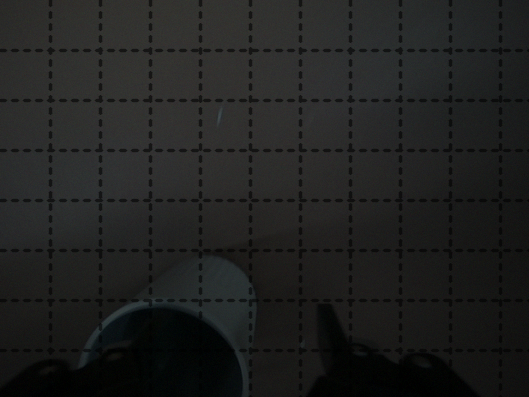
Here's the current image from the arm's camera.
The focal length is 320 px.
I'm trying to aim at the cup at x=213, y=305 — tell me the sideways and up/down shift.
Left 0.6 inches / up 0.2 inches.
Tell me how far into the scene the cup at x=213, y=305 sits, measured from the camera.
6.4 inches.
